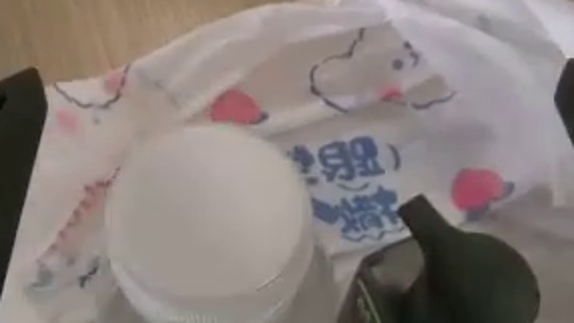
Question: The surface at (253, 119) and the shopping bag at (488, 43): distance? I need it in inches.
Answer: The distance separating the surface at (253, 119) and the shopping bag at (488, 43) is roughly 5in.

Question: What distance separates the shopping bag at (488, 43) from the camera? I need it in inches.
Answer: The shopping bag at (488, 43) is at a depth of 12in.

Question: which is deeper the surface at (281, 93) or the surface at (277, 261)
Answer: Ranking the surface at (281, 93) and the surface at (277, 261) by depth, the farther comes out as the surface at (281, 93).

